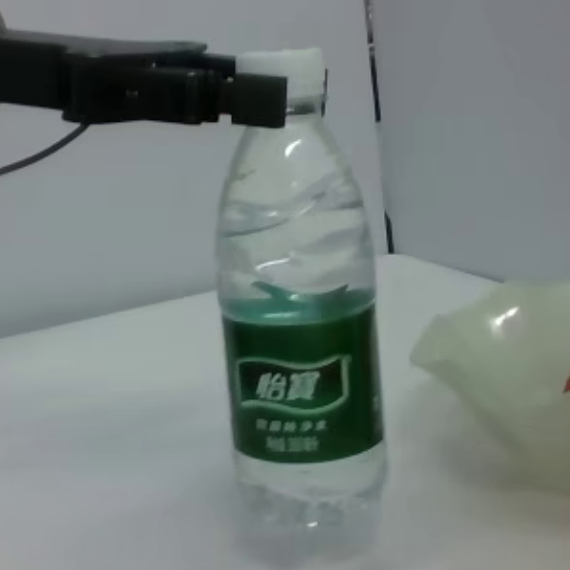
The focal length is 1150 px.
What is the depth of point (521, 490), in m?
0.509
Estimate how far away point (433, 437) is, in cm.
57.9
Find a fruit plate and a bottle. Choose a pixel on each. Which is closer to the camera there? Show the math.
Fruit plate: pixel (507, 352), depth ≈ 60.1 cm
Bottle: pixel (295, 249), depth ≈ 43.6 cm
Comparison: 43.6 < 60.1
Closer: bottle
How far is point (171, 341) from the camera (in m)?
0.792
